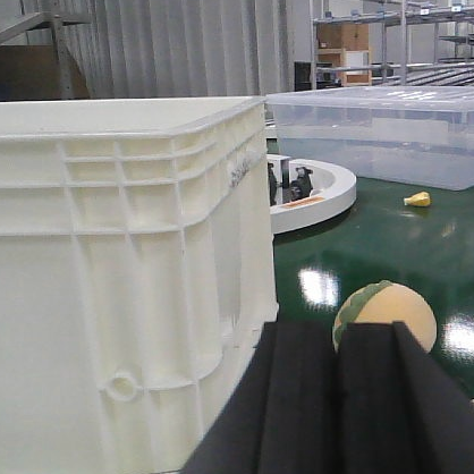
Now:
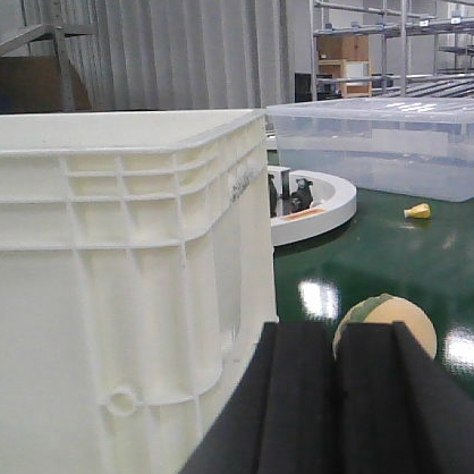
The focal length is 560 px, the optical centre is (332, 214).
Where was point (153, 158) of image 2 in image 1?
[151, 142]
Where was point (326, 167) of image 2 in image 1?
[325, 156]
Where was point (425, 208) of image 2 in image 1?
[425, 196]
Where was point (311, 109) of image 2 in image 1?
[310, 98]
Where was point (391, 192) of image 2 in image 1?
[391, 180]
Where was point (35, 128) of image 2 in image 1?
[33, 115]
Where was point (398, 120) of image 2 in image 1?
[398, 109]
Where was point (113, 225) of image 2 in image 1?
[112, 210]
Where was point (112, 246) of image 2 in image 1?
[111, 231]
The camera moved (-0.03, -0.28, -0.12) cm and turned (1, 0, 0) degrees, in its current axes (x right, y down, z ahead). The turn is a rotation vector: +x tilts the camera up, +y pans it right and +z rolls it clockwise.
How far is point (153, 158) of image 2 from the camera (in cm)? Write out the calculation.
In image 1: (151, 142)
Lens distortion: small
With the camera's turn undone = (151, 142) rotated by (-1, 0, 0) degrees = (151, 152)
Parallax in y = 152 - 158 = -6 px, too small to triangulate
Depth by eye ≈ 29.3 cm
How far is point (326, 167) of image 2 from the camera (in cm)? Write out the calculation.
In image 1: (325, 156)
Lens distortion: small
With the camera's turn undone = (325, 156) rotated by (-1, 0, 0) degrees = (325, 166)
Parallax in x = 325 - 326 = -1 px, too small to triangulate
Depth by eye ≈ 135.5 cm
